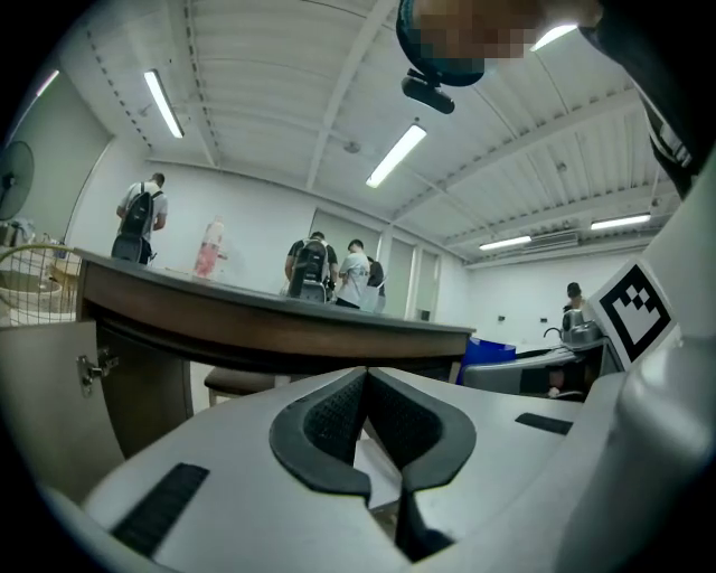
Is the spot at (x=354, y=344) nearer to the point the photo was taken from than the spot at (x=453, y=205)?
(A) Yes (B) No
-> (A) Yes
Now determine: the spot at (x=332, y=332) or the spot at (x=351, y=159), which is farther from the camera?
(A) the spot at (x=332, y=332) (B) the spot at (x=351, y=159)
-> (B) the spot at (x=351, y=159)
Would you say the spot at (x=408, y=175) sits under 3.6 meters away from the camera?
(A) No (B) Yes
-> (B) Yes
Give the depth of the spot at (x=340, y=139) relative to the camera.
(A) 0.80 meters (B) 3.75 meters (C) 1.73 meters
-> (C) 1.73 meters
How far back from the lens is the spot at (x=361, y=321)?
(A) 0.23 meters (B) 0.13 meters (C) 0.05 meters (D) 0.08 meters
-> (A) 0.23 meters
Could you work out the distance between the spot at (x=354, y=344) and the spot at (x=351, y=159)?
(A) 0.99 meters (B) 1.67 meters (C) 4.70 meters (D) 2.80 meters
-> (D) 2.80 meters
How far is it from the spot at (x=453, y=205) over to the spot at (x=361, y=321)?
(A) 3.36 meters (B) 1.71 meters
-> (A) 3.36 meters
